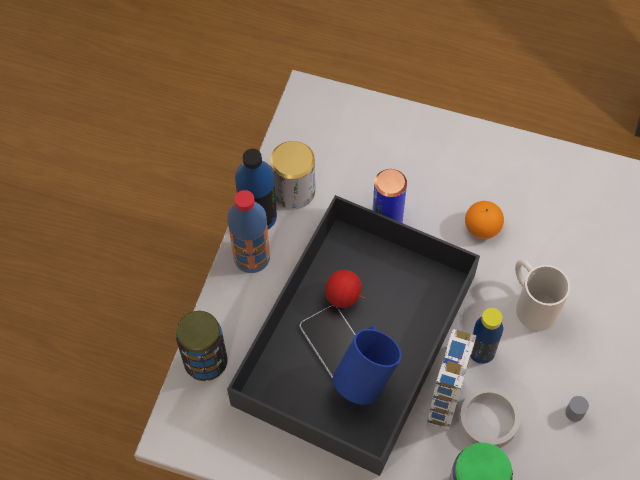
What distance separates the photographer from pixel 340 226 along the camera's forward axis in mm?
1966

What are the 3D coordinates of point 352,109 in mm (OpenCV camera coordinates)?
(59, -236, 2082)

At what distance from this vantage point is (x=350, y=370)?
1746 mm

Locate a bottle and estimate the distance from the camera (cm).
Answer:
(248, 233), 180.7 cm

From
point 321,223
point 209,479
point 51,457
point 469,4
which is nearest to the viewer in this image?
point 209,479

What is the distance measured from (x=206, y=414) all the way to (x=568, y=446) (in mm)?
568

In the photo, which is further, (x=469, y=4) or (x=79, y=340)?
(x=469, y=4)

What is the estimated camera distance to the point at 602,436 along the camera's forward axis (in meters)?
1.793

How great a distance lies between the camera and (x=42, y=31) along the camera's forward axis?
2.969m

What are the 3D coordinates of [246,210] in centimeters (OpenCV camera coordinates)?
(-11.3, -4.5, 177.2)

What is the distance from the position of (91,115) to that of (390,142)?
1064mm

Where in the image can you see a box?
[451,378]

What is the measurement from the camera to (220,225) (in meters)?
2.699

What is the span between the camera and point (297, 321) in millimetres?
1884

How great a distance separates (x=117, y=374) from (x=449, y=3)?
1294 millimetres

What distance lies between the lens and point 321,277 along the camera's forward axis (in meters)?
1.921

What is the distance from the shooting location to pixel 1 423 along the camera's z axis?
2476mm

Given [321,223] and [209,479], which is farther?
[321,223]

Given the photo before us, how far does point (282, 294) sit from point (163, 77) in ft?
4.025
